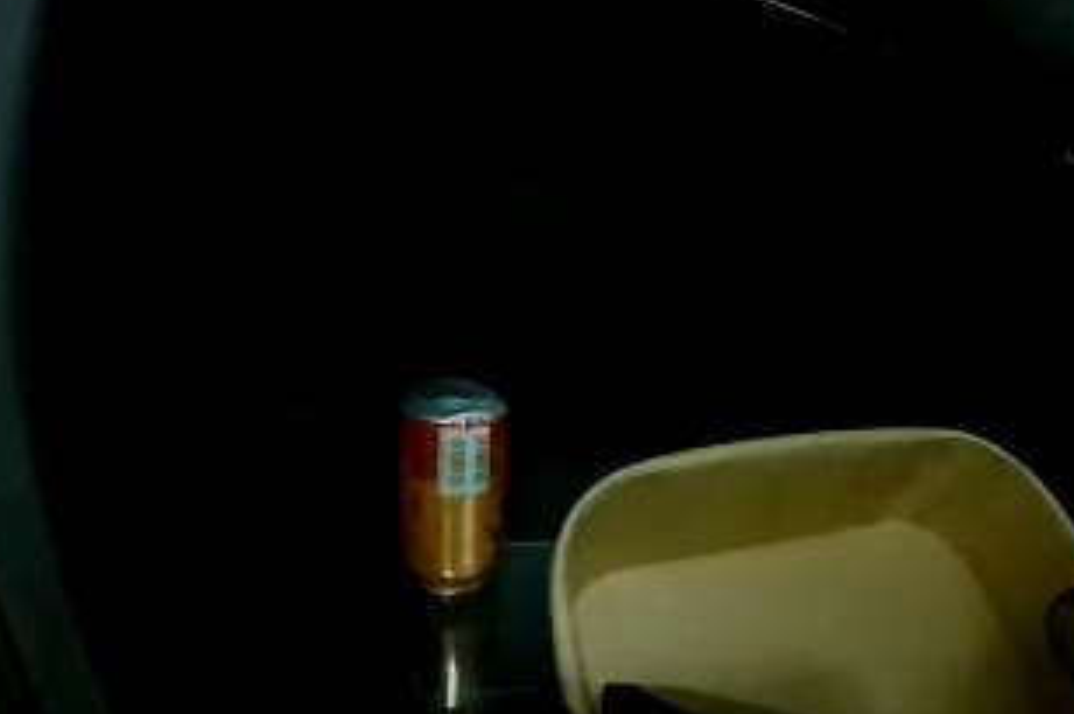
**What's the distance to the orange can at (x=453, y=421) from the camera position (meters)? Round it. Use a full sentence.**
The orange can at (x=453, y=421) lies at roughly 0.27m from the camera.

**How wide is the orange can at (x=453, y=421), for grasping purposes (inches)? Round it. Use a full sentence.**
The orange can at (x=453, y=421) has a width of 2in.

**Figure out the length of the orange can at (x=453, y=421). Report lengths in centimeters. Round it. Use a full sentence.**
The overall length of the orange can at (x=453, y=421) works out to 12cm.

